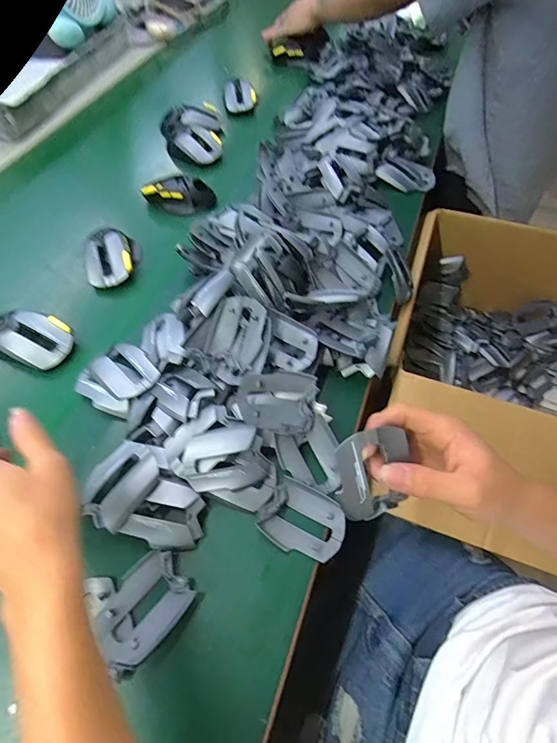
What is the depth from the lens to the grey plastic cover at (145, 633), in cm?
33.8
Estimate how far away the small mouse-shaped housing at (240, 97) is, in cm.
79.8
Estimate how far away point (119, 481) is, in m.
0.369
